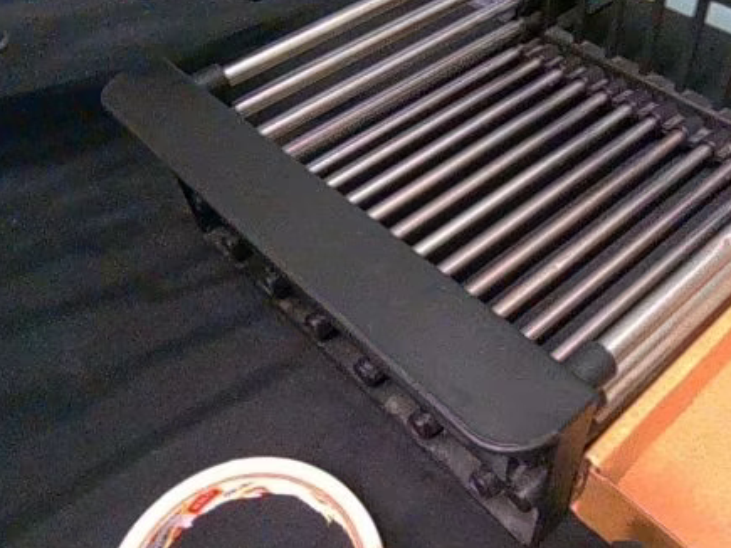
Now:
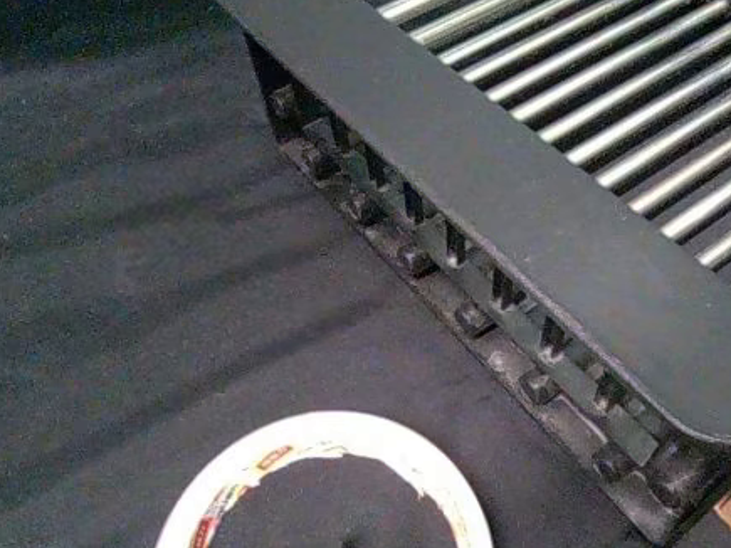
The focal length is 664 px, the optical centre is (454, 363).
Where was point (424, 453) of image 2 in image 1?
[330, 486]
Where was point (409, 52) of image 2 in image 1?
[285, 166]
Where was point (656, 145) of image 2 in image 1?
[521, 211]
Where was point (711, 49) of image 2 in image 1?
[569, 126]
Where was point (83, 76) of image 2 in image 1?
[27, 182]
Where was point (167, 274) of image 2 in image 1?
[107, 353]
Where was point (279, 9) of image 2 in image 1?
[182, 135]
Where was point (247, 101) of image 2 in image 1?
[175, 197]
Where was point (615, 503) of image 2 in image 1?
[492, 514]
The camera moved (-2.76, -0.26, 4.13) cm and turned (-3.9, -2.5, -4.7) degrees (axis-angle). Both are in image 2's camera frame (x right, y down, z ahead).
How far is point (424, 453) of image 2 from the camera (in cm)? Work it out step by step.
In image 1: (330, 486)
Lens distortion: small
Without the rotation = (330, 486) rotated by (3.9, 2.5, 4.7) degrees = (353, 430)
Disparity in x = 353 - 424 = -71 px
Pixels from centre = 353 - 454 = -101 px
Depth = (focal length · move right - pixels from centre · move ahead) / disparity = (664 · (-2.76) - (-101) · 4.13) / (-71) = (-1832.64 - (-417.13)) / (-71) = -1415.51 / (-71) = 19.9 cm
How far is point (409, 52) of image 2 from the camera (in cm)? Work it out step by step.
In image 1: (285, 166)
Lens distortion: small
Without the rotation = (285, 166) rotated by (3.9, 2.5, 4.7) degrees = (331, 106)
Disparity in x = 331 - 409 = -78 px
Pixels from centre = 331 - 454 = -123 px
Depth = (focal length · move right - pixels from centre · move ahead) / disparity = (664 · (-2.76) - (-123) · 4.13) / (-78) = (-1832.64 - (-507.99)) / (-78) = -1324.65 / (-78) = 17.0 cm
